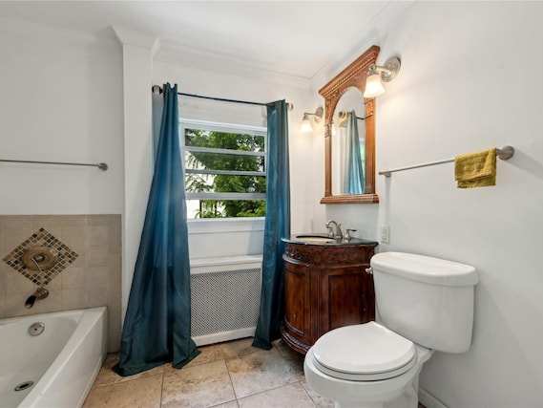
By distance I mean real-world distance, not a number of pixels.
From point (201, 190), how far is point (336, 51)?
1.58 meters

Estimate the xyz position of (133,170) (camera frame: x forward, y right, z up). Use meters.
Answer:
(1.83, -1.00, 0.24)

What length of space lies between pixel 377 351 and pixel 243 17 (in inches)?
80.8

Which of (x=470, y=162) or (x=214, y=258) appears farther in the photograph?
(x=214, y=258)

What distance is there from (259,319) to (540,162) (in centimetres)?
188

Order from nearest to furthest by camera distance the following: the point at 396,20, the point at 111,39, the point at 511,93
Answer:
the point at 511,93
the point at 396,20
the point at 111,39

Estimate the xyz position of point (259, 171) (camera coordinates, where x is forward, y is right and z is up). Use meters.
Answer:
(2.41, -0.12, 0.31)

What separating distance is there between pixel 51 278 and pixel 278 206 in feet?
5.66

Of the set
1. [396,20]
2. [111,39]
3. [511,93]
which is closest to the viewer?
[511,93]

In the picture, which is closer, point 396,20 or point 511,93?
point 511,93

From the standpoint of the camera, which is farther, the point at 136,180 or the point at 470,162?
the point at 136,180

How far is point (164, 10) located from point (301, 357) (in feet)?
8.29

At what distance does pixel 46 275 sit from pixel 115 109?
4.27 ft

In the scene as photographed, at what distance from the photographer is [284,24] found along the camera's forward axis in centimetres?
174

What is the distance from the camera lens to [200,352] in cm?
193

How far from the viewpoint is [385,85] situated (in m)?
1.67

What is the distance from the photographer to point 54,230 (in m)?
1.79

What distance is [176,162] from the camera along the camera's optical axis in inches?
73.5

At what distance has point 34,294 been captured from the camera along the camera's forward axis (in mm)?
1741

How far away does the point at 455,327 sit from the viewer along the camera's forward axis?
1.16 m

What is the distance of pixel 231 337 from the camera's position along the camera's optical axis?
2086 mm

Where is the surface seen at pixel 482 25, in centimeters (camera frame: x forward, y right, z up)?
(117, 95, 81)

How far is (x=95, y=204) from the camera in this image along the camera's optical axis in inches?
74.0
